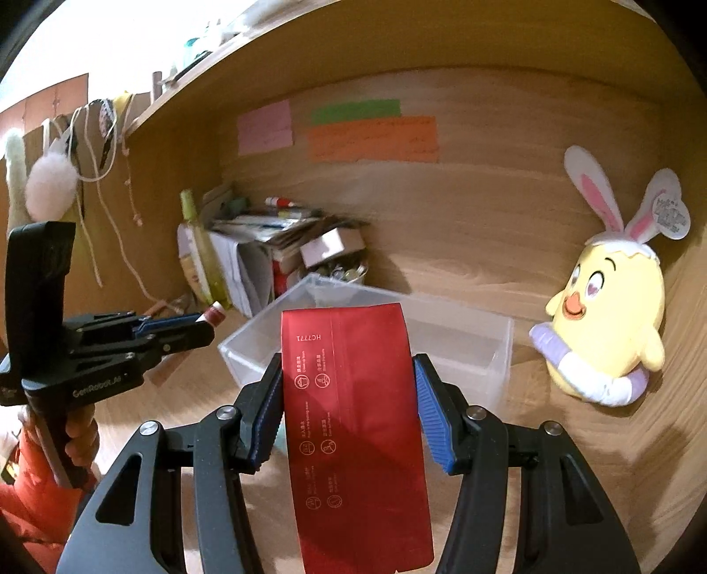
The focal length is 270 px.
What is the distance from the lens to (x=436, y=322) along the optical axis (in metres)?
0.298

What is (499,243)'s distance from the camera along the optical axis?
326 mm

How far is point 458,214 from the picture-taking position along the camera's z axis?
1.116 ft

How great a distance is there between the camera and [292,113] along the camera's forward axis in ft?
1.243

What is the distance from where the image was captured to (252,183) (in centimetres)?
49.9

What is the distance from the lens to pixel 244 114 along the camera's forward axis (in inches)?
16.56

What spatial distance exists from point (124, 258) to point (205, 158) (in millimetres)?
273

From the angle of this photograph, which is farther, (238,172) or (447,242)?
(238,172)

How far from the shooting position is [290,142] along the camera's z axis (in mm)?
412

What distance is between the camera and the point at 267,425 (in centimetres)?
7.9

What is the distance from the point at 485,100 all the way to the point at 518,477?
407 mm

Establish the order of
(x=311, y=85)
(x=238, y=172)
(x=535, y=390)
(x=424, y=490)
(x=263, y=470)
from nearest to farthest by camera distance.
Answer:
(x=424, y=490) → (x=263, y=470) → (x=535, y=390) → (x=311, y=85) → (x=238, y=172)

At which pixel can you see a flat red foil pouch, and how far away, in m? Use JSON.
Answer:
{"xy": [354, 423], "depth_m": 0.096}

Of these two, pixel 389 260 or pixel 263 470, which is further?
pixel 389 260

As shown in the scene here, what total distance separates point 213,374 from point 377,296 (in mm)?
240

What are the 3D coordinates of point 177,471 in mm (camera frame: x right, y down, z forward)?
(-55, 57, 60)

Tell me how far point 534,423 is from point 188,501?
355 millimetres

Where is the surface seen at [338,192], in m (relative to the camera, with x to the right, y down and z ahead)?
(-0.016, -0.162, 0.419)
